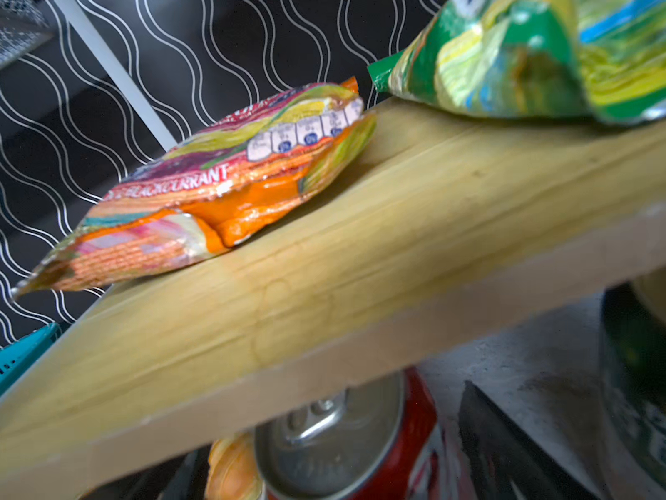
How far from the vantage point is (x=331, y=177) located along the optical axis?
0.273 feet

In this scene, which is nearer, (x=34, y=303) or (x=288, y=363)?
(x=288, y=363)

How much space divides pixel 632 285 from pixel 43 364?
18.5 centimetres

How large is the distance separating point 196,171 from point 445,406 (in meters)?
0.195

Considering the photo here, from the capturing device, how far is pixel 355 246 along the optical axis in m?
0.065

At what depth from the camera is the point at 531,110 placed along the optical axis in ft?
0.196

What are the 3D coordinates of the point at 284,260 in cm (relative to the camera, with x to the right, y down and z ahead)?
(-1.3, 0.3, 7.5)

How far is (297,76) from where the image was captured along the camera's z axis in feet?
0.939

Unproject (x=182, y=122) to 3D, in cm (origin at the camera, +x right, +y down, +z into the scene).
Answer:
(-15.8, -12.6, 29.5)

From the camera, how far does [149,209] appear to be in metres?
0.093

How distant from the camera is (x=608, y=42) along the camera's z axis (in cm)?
5.1

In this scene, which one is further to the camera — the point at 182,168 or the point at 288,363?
the point at 182,168

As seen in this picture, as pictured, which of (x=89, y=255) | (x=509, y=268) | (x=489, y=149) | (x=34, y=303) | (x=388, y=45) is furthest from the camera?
(x=34, y=303)

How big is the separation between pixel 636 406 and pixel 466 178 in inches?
3.32

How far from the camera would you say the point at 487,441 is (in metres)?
0.079

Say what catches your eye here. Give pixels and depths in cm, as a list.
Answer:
- wooden shelf (386,242): 6.1 cm
- red drink can (343,442): 8.2 cm
- desk (528,359): 18.4 cm

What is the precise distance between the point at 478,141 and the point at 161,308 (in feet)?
0.344

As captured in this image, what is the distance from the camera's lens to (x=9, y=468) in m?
0.060
